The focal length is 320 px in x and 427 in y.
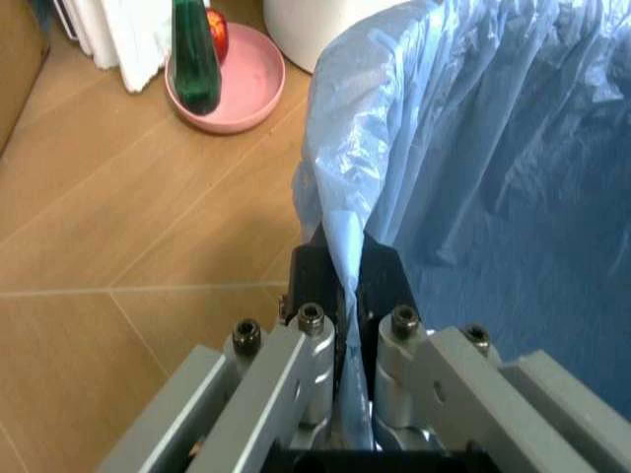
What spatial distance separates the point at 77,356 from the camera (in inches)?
15.36

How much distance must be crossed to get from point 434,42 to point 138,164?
0.499 m

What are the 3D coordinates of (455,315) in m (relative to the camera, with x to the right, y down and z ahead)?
(0.113, 0.046, 0.253)

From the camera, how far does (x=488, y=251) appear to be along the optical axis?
0.768 feet

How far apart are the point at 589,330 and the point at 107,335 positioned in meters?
0.487

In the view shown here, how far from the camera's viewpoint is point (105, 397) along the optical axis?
1.235 ft

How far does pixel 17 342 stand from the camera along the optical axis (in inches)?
15.31

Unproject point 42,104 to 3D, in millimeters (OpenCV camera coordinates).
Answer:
(-451, -168, 532)

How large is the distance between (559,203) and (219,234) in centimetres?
40.5

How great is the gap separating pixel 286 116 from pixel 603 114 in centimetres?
48.1

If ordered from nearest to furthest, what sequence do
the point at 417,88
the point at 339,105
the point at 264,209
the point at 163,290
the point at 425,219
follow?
1. the point at 339,105
2. the point at 417,88
3. the point at 425,219
4. the point at 163,290
5. the point at 264,209

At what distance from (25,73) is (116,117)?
0.147 meters

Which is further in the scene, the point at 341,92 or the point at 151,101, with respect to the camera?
the point at 151,101

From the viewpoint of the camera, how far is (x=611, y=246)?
7.74 inches

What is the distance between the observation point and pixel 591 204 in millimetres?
195

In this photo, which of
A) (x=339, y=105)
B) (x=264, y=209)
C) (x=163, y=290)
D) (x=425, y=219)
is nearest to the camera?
(x=339, y=105)

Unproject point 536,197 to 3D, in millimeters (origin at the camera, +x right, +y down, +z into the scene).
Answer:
(145, -20, 205)

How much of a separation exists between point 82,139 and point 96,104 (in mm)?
60

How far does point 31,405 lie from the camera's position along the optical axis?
14.37 inches

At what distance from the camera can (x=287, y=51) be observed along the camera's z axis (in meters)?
0.643

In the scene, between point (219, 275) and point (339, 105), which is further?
point (219, 275)

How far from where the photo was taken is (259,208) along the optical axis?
19.88 inches

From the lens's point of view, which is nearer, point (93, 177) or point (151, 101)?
point (93, 177)
